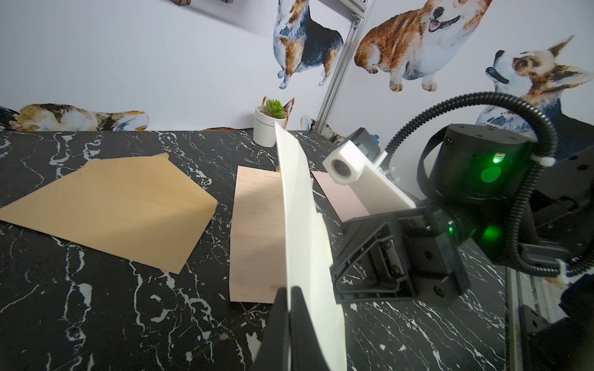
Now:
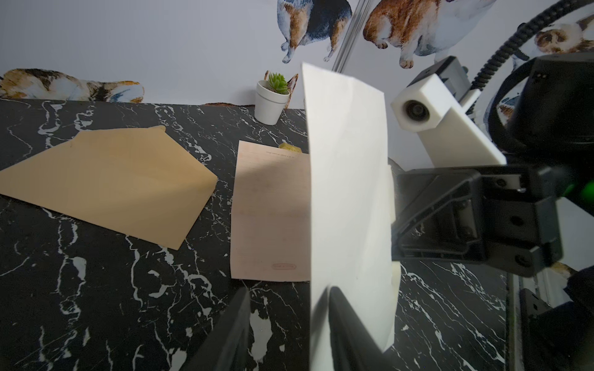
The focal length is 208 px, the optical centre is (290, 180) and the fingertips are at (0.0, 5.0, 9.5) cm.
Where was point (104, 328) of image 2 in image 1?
[108, 354]
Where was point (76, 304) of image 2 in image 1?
[81, 330]
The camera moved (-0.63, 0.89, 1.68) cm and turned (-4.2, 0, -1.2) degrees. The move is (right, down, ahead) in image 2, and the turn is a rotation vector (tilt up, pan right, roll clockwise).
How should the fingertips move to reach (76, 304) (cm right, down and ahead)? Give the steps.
Same point in image 1: (81, 330)
Lens distortion: small
Corrected for the turn = (81, 330) rotated by (4.2, 0, 1.2) degrees = (88, 304)
Disparity in x = 88 - 76 = 12 px
Pixels from centre = 88 - 290 = -202 px
Depth = (focal length · move right - pixels from centre · move ahead) / disparity = (208 · (-0.63) - (-202) · 1.68) / 12 = (-131.04 - (-339.36)) / 12 = 208.32 / 12 = 17.4 cm
Right of the camera ≈ -18.0 cm
Down from the camera ≈ 9.8 cm
From the fingertips = (right, down, depth) - fingertips = (-18.0, 9.8, 17.4) - (0.0, 5.0, 9.5) = (-18.0, 4.8, 7.9) cm
Would the fingertips close on that exact spot? no
